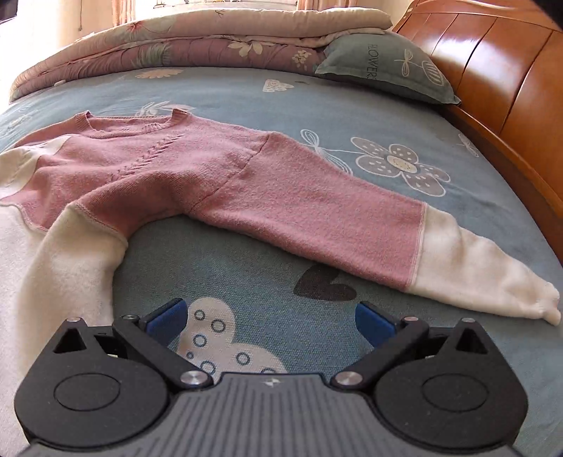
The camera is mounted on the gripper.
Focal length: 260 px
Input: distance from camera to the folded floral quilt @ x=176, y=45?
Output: approx. 68.3 centimeters
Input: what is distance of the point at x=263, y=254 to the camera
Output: approx. 19.3 centimeters
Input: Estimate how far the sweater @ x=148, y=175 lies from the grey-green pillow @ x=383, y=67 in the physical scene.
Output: approx. 71.7 centimeters
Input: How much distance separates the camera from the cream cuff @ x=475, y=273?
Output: approx. 18.5 centimeters
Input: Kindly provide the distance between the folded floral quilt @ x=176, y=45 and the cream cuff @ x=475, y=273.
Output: approx. 102.0 centimeters
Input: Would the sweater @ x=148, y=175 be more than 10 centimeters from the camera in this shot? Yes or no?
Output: yes
